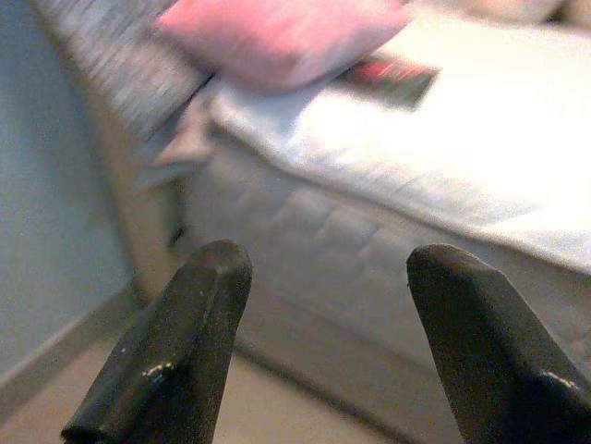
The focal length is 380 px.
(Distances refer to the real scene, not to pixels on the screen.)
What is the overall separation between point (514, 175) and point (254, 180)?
13.33 inches

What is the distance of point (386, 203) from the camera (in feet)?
1.596

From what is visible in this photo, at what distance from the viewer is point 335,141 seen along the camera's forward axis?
0.517m

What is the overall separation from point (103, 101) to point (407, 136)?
1.326ft

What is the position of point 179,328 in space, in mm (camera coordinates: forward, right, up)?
(63, -20, -17)

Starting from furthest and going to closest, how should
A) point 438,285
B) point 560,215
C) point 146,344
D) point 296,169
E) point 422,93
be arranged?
point 422,93
point 296,169
point 560,215
point 438,285
point 146,344

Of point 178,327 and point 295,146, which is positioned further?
point 295,146

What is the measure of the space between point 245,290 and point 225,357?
0.019 m

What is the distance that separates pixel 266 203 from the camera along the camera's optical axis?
55.9 cm

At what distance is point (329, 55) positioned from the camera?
23.19 inches

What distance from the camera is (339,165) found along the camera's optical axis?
50.5 centimetres

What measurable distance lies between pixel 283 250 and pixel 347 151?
18.3cm

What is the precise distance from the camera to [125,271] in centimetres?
88.1

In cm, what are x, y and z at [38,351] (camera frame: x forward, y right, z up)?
(76.4, -52.2, -25.5)

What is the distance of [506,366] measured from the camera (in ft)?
0.203

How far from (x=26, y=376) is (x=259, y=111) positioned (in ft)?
2.288

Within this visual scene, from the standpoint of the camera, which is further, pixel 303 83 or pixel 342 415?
pixel 342 415

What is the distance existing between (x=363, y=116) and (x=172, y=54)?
0.970 feet

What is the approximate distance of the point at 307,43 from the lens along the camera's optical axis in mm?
522

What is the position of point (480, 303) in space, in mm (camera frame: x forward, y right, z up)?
(70, 34, -15)

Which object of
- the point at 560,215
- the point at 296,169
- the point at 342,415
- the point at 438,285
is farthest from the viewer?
the point at 342,415

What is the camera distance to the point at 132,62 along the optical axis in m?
0.540
